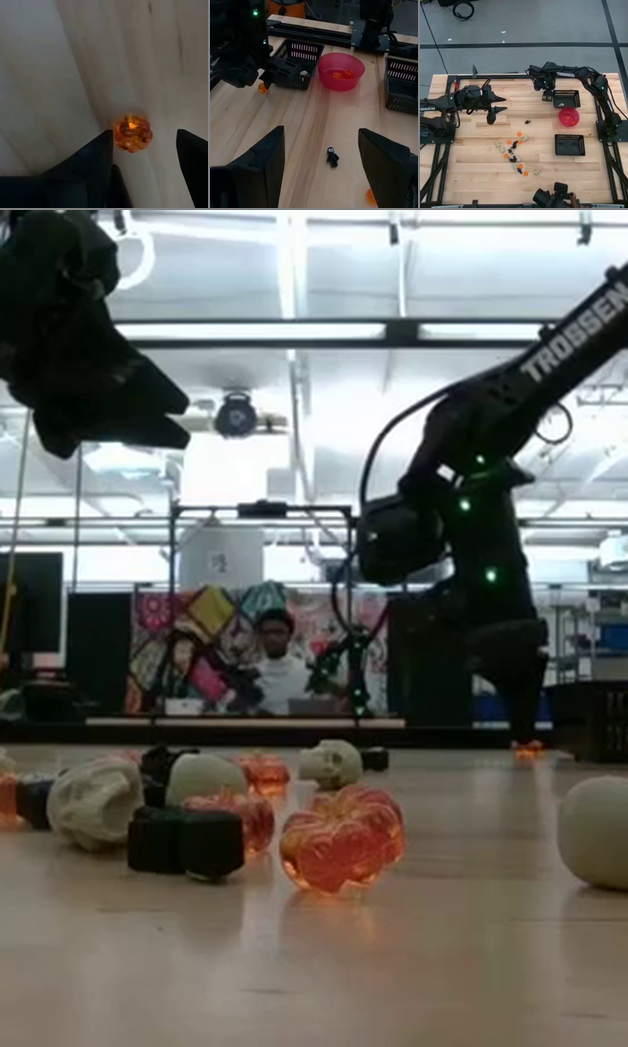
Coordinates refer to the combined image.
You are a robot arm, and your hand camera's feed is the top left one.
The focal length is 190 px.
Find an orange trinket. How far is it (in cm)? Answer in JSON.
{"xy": [133, 134], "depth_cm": 11.3}
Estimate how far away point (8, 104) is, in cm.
10.4
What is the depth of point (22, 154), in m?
0.122
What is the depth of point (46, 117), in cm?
11.0
